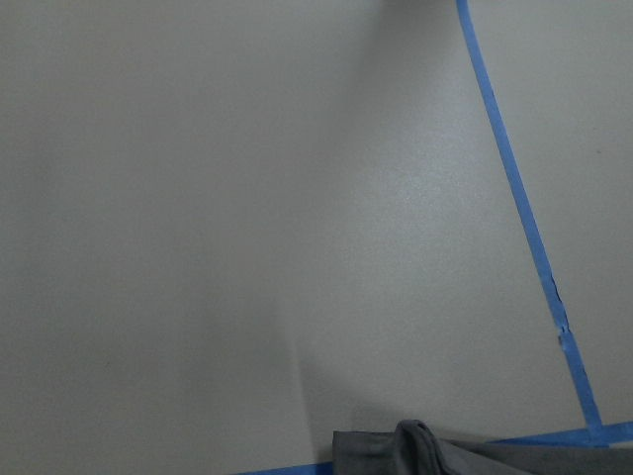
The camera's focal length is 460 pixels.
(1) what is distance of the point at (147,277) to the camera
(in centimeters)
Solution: Approximately 26.8 centimeters.
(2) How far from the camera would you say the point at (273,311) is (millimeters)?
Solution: Maybe 268 millimeters.
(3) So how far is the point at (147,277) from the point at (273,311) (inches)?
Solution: The distance is about 3.0 inches.
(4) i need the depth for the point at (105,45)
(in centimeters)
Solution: Maybe 32.8 centimeters.
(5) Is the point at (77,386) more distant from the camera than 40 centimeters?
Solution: No
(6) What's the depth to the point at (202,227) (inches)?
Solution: The depth is 11.2 inches.
